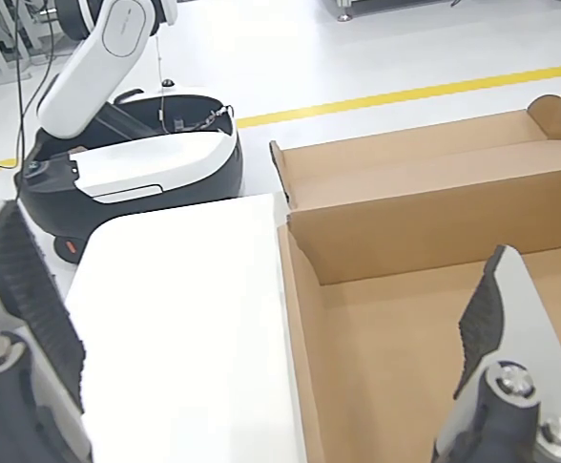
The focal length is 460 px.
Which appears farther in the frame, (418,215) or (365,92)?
(365,92)

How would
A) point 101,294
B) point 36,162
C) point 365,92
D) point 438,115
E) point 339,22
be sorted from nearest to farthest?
point 101,294 < point 36,162 < point 438,115 < point 365,92 < point 339,22

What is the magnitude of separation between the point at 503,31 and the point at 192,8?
2.195 metres

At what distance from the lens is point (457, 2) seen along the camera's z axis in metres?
2.767

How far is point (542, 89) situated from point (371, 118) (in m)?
0.723

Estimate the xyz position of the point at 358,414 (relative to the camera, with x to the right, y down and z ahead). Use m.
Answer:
(0.047, 0.111, 0.279)

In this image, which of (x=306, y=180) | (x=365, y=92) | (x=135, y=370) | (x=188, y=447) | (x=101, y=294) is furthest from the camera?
(x=365, y=92)

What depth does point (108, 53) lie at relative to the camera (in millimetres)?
1193

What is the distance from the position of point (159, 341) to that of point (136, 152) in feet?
3.566

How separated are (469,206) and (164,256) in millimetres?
262

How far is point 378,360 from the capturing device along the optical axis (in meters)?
0.307

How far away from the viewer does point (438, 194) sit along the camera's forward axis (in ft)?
1.095

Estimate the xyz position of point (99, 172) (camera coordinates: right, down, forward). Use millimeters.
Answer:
(-519, -170, 1279)

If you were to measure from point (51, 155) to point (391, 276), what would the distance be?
135.5cm

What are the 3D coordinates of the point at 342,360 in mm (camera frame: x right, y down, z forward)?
(42, 86, 310)

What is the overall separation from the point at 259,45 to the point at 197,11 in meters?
0.930

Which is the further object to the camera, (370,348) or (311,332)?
(370,348)

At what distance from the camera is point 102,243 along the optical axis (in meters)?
0.441

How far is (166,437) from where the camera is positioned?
0.976ft

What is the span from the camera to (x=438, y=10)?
2.722 meters

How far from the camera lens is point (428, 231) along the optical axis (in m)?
0.347

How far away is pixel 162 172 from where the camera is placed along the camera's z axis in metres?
1.267

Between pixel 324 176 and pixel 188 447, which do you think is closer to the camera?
pixel 188 447
